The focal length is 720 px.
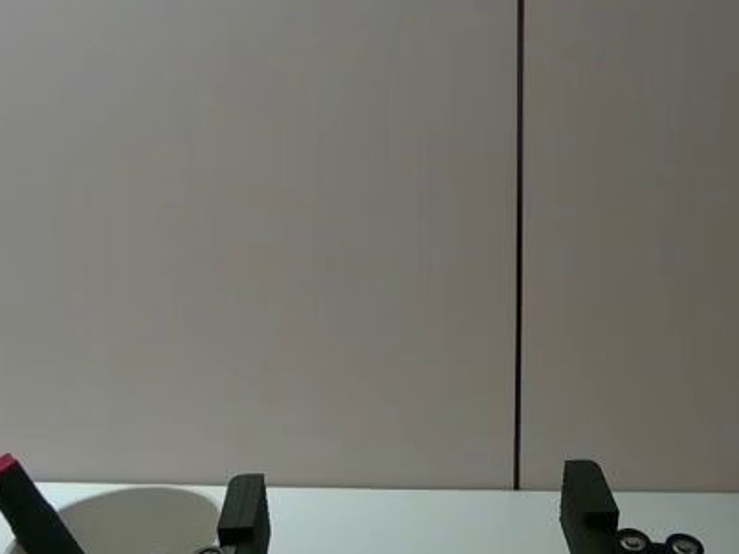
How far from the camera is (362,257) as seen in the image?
0.51 m

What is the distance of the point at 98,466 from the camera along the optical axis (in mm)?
579

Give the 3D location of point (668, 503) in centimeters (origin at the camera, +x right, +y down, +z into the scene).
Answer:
(21.7, 16.5, 51.4)

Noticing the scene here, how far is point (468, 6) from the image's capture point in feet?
1.51

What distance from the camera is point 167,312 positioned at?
21.23 inches

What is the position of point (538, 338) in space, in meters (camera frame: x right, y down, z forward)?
(0.120, 0.044, 0.509)

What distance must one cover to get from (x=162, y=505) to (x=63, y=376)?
272 mm

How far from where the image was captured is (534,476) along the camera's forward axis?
21.09 inches

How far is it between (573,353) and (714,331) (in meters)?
0.10

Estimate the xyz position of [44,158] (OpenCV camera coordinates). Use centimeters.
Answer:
(-23.1, -8.4, 52.1)

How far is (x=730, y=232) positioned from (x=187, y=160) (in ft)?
1.22

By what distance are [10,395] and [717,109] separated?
55.5cm

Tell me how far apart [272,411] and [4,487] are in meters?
0.27

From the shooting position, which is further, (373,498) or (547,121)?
(373,498)

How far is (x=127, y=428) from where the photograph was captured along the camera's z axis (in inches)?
22.34

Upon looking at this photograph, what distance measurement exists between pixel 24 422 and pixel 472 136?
0.41m

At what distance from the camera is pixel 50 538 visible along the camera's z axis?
0.973 ft

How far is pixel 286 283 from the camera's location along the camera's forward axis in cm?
52.2

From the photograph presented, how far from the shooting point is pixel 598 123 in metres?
0.47

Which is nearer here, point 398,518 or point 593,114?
point 593,114

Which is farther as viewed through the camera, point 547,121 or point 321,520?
point 321,520
